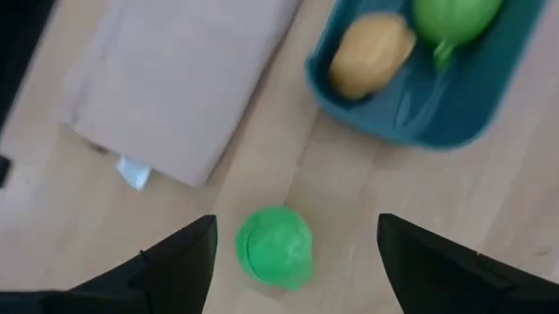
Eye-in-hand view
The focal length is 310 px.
If something were placed exactly halfway between the green ball at [275, 235] and the shallow teal plastic tupperware at [432, 111], would it appear to the left of the green ball at [275, 235]? Answer in JSON.

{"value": "no"}

To drag a selection box from the center of the shallow teal plastic tupperware at [432, 111] to the center of the green ball at [275, 235] in top-origin pixel coordinates, would the y displacement be negative or positive? Answer in JSON.

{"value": "positive"}

Suppose a half-photo thumbnail must include the shallow teal plastic tupperware at [432, 111]. Which half, right or left, should it show? Answer in JSON.

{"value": "right"}

